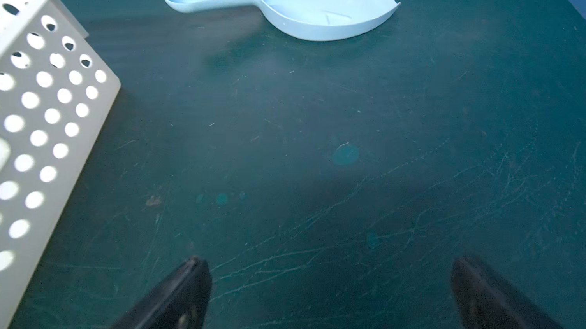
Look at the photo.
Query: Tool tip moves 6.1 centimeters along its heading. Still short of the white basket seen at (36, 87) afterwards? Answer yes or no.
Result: Yes
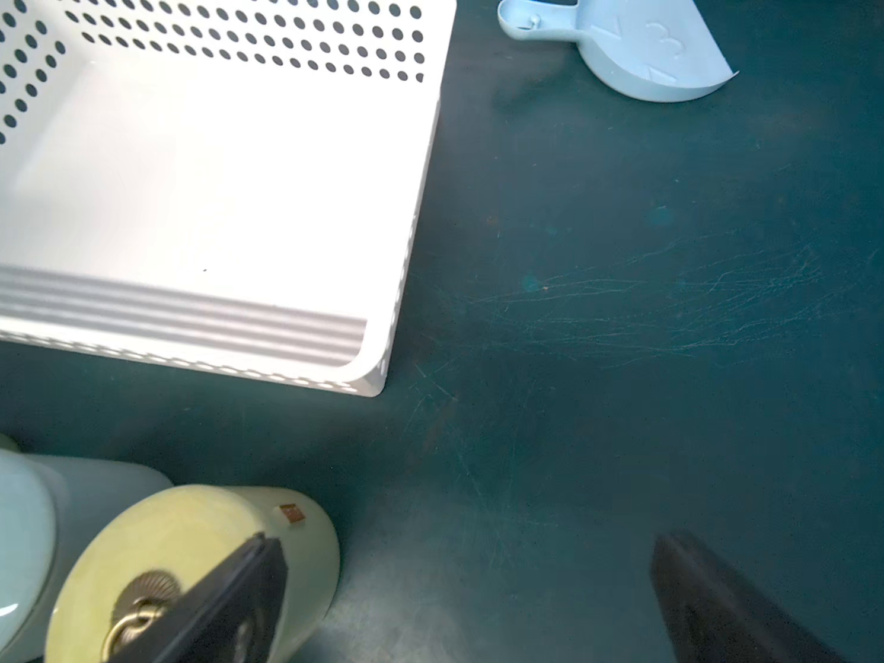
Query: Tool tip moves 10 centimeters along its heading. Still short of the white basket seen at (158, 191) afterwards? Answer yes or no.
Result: Yes
